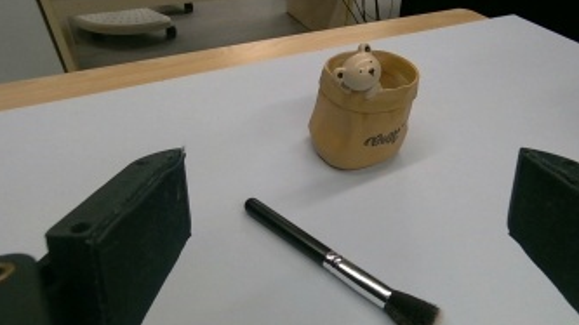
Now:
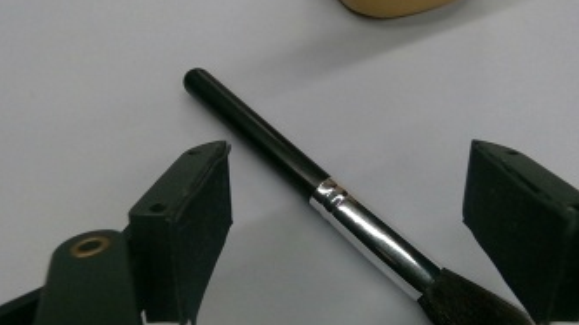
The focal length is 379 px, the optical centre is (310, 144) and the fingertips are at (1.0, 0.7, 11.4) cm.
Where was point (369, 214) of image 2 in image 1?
[355, 267]
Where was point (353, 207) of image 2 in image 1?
[346, 264]
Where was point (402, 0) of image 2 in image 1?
[359, 160]
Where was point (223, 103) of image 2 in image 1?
[269, 216]
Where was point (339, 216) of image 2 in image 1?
[340, 269]
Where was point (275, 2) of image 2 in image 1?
[287, 161]
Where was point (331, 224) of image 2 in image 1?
[334, 275]
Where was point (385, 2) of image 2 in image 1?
[350, 161]
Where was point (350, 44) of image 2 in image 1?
[332, 184]
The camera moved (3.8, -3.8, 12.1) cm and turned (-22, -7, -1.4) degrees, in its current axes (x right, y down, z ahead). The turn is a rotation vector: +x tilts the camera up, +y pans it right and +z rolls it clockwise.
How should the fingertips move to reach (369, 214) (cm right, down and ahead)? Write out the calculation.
Match in image 1: (355, 267)
Lens distortion: small
With the camera's turn undone = (355, 267) rotated by (22, 7, 1.4) degrees = (399, 120)
Parallax in y = 120 - 214 = -94 px
Pixels from centre = 120 - 144 = -24 px
Depth = (focal length × move down - pixels from centre × move ahead) / parallax = (379 × (-3.8) - (-24) × 12.1) / (-94) = (-1440.2 - (-290.4)) / (-94) = -1149.8 / (-94) = 12.2 cm
Right of the camera = (x - centre x) × depth / focal length = (369 - 310) × 12.2 / 379 = 1.9 cm
Down from the camera = (y - centre y) × depth / focal length = (214 - 144) × 12.2 / 379 = 2.3 cm
From the fingertips = (right, down, depth) - fingertips = (1.9, 2.3, 12.2) - (1.0, 0.7, 11.4) = (0.9, 1.6, 0.8) cm
If I closed now, would that point be between the fingertips? maybe
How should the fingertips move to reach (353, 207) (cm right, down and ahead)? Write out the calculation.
Match in image 1: (346, 264)
Lens distortion: small
With the camera's turn undone = (346, 264) rotated by (22, 7, 1.4) degrees = (390, 117)
Parallax in y = 117 - 207 = -90 px
Pixels from centre = 117 - 144 = -27 px
Depth = (focal length × move down - pixels from centre × move ahead) / parallax = (379 × (-3.8) - (-27) × 12.1) / (-90) = (-1440.2 - (-326.7)) / (-90) = -1113.5 / (-90) = 12.4 cm
Right of the camera = (x - centre x) × depth / focal length = (353 - 310) × 12.4 / 379 = 1.4 cm
Down from the camera = (y - centre y) × depth / focal length = (207 - 144) × 12.4 / 379 = 2.1 cm
From the fingertips = (right, down, depth) - fingertips = (1.4, 2.1, 12.4) - (1.0, 0.7, 11.4) = (0.4, 1.4, 1.0) cm
If I closed now, would that point be between the fingertips? maybe
